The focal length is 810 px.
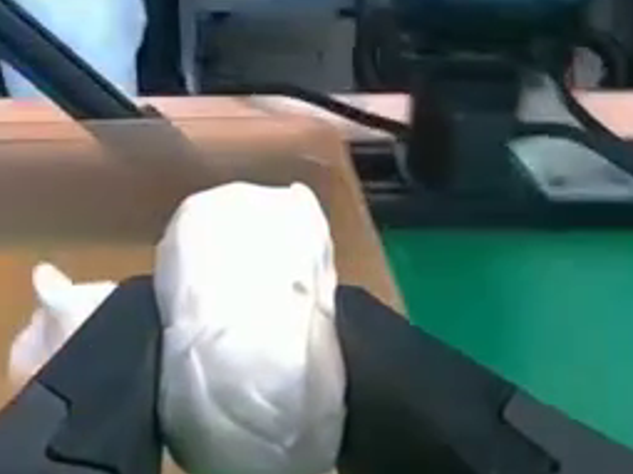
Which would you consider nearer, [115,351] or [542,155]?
[115,351]

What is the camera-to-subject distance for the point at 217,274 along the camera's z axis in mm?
97

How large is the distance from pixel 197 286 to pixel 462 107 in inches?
12.79

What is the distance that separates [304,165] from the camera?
1.229 ft

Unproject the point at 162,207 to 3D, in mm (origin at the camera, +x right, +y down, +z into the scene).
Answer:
(-74, -14, 382)

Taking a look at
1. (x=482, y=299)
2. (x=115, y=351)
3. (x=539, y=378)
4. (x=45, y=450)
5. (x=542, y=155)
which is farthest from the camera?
(x=542, y=155)

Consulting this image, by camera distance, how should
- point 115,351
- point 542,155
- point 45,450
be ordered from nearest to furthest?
point 45,450 < point 115,351 < point 542,155

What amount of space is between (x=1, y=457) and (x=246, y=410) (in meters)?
0.033

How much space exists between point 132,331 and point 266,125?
0.970 ft

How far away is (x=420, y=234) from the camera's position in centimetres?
42.2

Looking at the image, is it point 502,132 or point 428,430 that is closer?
point 428,430

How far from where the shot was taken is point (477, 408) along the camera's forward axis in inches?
3.04

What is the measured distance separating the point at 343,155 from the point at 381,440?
26.5 cm

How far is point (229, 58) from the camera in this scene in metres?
2.893

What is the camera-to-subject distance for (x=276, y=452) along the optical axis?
0.090m

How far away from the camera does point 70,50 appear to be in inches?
14.59

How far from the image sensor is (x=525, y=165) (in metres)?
0.428

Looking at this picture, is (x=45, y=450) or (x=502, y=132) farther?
(x=502, y=132)

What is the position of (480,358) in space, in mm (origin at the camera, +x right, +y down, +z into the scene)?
(64, 48, 344)

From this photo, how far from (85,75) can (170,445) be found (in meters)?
0.310

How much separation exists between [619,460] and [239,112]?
493mm

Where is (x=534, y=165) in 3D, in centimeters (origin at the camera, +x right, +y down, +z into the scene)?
(10.8, -3.7, 43.0)

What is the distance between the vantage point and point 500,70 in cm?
39.9
